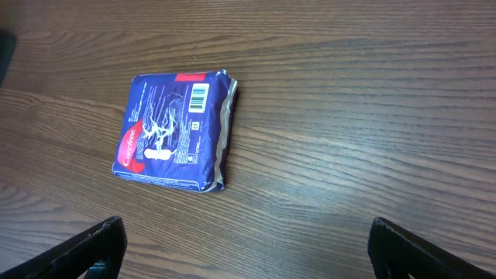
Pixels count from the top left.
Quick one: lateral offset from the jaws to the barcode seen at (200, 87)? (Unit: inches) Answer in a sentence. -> The off-center distance of the barcode seen at (200, 87) from the gripper centerline is 1.9 inches left.
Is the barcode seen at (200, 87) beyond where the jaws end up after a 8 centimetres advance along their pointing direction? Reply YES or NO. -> YES
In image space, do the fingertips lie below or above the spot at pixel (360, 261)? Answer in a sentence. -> The fingertips appear above the spot at pixel (360, 261) in the frame.
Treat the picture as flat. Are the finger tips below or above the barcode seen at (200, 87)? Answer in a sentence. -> In the picture, the finger tips are below the barcode seen at (200, 87).
